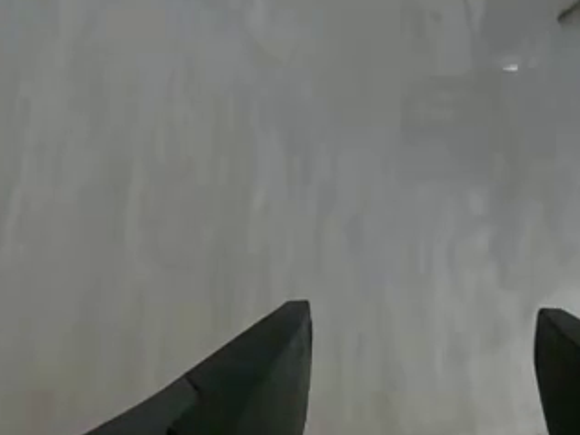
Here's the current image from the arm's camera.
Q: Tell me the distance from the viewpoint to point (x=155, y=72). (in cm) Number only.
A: 26.4
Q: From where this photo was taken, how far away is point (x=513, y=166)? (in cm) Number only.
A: 17.5
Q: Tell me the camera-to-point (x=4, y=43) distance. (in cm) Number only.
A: 31.8
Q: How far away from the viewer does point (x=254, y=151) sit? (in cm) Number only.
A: 21.9
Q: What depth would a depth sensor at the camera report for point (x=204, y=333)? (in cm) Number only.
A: 19.0
